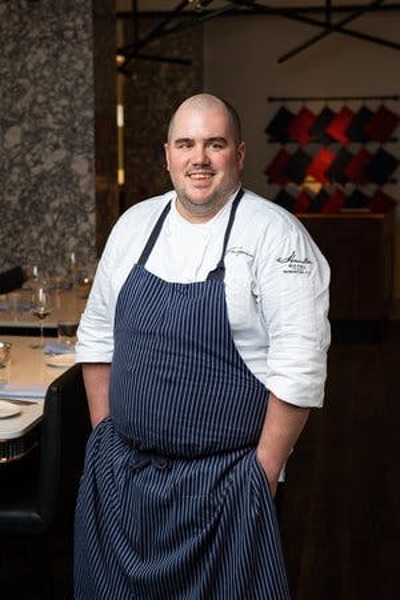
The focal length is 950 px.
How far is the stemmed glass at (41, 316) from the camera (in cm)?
418.2
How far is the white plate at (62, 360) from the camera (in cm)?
366.0
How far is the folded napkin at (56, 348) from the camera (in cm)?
382.0
